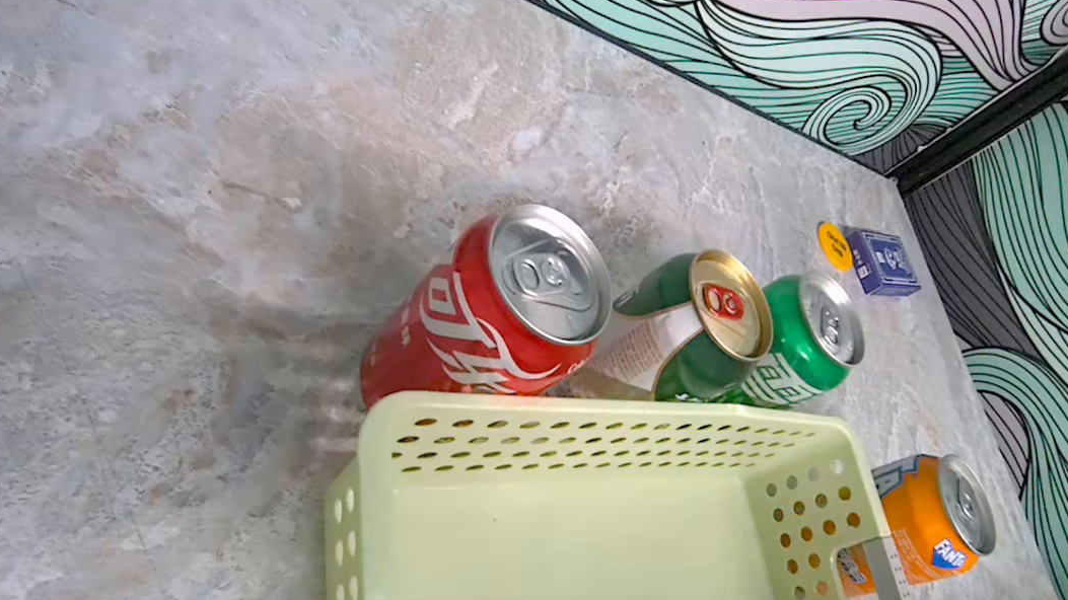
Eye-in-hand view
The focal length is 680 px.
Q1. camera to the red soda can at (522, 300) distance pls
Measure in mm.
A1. 241 millimetres

